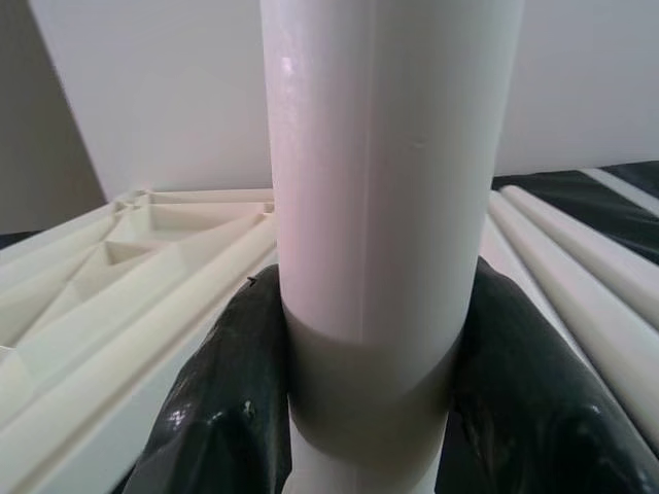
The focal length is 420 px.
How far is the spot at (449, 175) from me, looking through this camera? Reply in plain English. Roughly 2 inches.
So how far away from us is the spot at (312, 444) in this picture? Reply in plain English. Around 3 inches.
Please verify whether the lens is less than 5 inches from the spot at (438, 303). Yep
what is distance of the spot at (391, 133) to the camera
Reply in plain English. The spot at (391, 133) sits about 2 inches away.
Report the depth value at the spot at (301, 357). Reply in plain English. That's 3 inches.
